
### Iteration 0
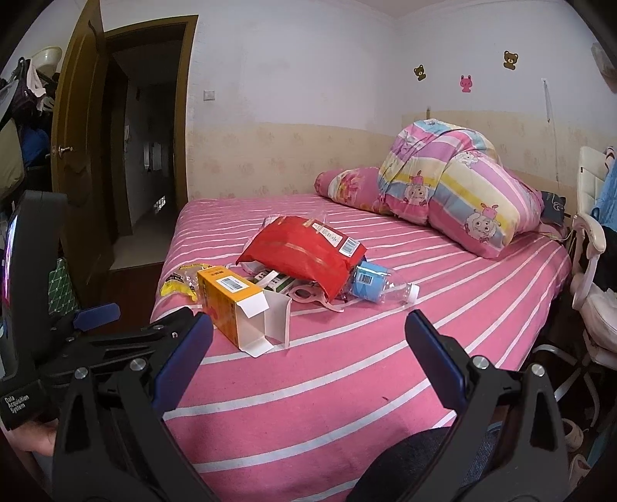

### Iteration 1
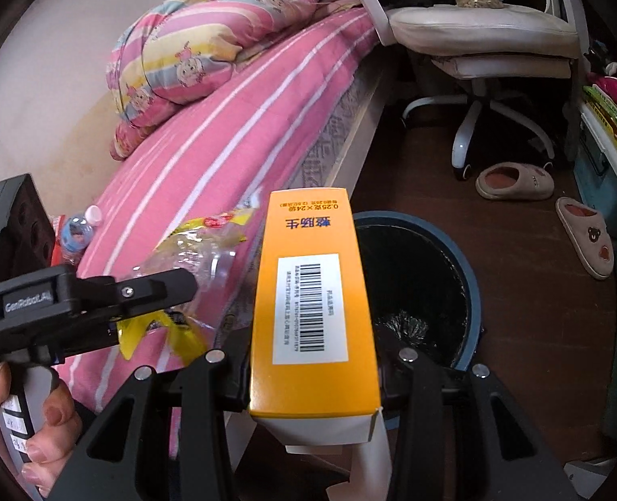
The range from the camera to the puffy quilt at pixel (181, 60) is 0.4 m.
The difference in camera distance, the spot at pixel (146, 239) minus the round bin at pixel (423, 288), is -0.1 m.
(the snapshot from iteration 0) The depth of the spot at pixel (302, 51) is 1.5 m.
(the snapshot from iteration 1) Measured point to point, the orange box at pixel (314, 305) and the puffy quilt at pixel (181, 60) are 0.7 m apart.
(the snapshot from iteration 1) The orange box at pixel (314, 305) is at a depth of 0.1 m.
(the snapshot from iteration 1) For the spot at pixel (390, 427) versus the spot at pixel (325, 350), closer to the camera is the spot at pixel (325, 350).
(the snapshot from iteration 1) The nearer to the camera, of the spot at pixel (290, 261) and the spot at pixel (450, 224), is the spot at pixel (290, 261).
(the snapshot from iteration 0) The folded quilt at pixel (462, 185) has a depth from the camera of 0.6 m.
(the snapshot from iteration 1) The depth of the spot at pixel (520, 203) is 0.5 m.
